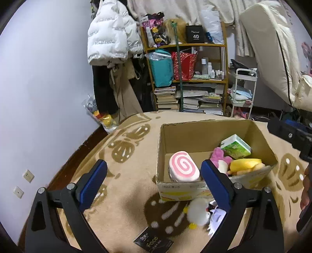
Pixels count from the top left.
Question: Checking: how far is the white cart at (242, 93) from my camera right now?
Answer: 30in

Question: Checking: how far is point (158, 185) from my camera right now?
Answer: 7in

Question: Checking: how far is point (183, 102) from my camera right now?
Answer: 43in

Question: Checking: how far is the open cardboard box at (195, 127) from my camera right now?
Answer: 11in

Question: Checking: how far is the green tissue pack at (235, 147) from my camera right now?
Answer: 9in

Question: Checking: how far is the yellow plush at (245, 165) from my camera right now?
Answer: 7in

